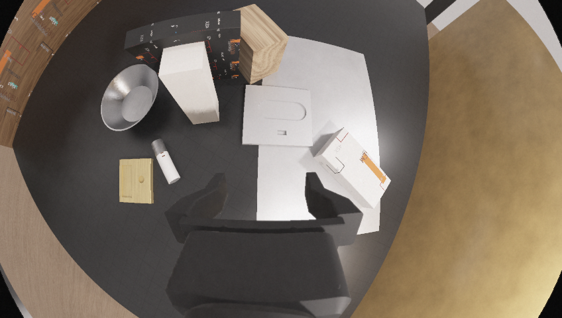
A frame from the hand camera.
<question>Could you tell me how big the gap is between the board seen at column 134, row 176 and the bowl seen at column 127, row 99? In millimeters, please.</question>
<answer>50</answer>
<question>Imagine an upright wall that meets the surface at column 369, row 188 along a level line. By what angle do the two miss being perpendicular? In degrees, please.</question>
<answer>0</answer>
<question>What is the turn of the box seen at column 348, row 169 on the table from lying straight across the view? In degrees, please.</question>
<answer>42</answer>
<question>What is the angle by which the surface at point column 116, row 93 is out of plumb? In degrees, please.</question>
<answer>36</answer>
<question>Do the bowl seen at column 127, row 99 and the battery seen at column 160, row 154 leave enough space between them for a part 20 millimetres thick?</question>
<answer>yes</answer>
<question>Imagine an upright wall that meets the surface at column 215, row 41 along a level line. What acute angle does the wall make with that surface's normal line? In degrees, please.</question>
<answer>73</answer>
